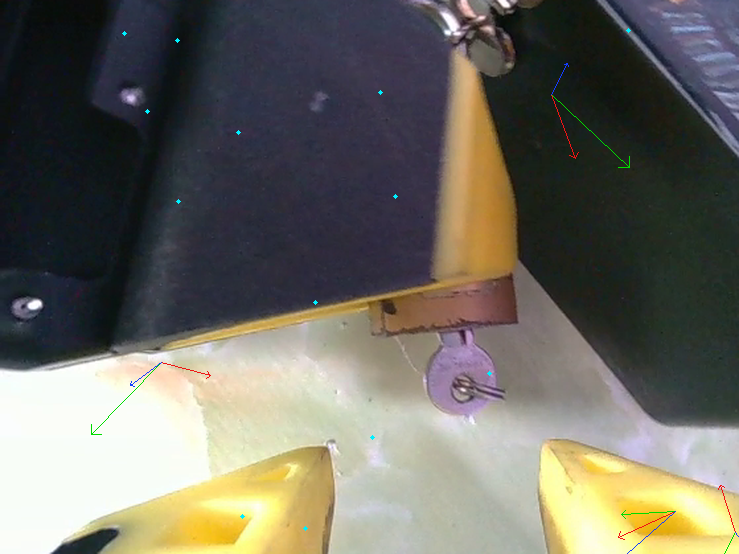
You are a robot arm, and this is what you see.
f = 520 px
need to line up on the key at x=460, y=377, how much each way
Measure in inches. right by 0.2 inches and up by 0.3 inches
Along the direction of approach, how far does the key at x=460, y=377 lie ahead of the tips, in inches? approx. 0.6 inches
